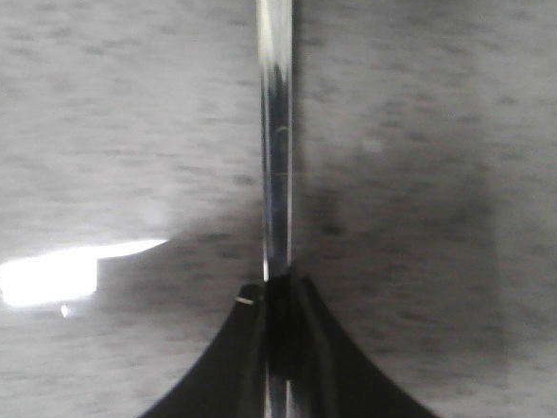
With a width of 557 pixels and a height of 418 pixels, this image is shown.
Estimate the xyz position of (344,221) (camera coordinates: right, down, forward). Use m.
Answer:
(0.018, 0.003, 0.125)

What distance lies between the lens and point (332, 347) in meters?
0.084

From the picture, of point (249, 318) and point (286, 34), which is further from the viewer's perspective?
point (286, 34)

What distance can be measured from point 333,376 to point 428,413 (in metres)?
0.015

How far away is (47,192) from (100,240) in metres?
0.018

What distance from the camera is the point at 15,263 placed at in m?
0.125

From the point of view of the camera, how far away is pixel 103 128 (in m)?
0.119

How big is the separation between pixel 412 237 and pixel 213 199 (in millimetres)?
54

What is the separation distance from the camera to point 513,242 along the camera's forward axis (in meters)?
0.127

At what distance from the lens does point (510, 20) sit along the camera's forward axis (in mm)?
117

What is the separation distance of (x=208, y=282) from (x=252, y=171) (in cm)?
3.2

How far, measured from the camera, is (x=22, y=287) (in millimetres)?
126

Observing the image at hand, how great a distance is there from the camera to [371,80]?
11.9 cm

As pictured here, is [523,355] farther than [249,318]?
Yes

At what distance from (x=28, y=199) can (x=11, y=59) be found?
0.036 m

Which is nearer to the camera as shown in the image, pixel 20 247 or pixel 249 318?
pixel 249 318

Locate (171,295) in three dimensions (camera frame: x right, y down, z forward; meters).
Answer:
(-0.029, 0.023, 0.127)

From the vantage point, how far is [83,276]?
12.5 cm

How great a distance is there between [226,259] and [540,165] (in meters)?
0.086

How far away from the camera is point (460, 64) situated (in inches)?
4.67

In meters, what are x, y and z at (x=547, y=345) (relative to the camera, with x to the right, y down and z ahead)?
(0.074, 0.038, 0.132)
